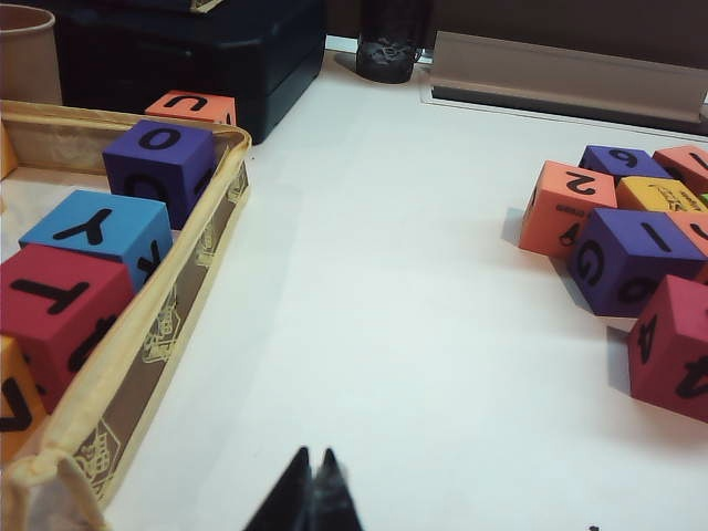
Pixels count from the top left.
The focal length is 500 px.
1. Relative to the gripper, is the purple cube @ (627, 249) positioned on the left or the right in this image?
Right.
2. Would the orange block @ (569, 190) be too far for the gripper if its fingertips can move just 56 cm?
No.
